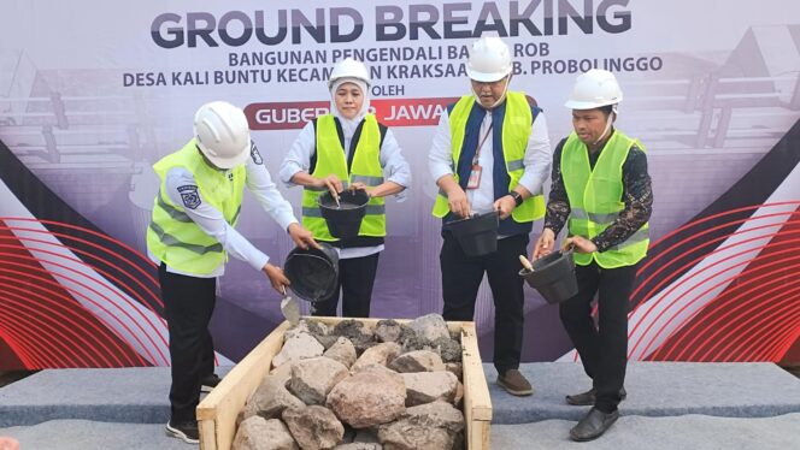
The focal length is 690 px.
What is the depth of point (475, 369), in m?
2.465
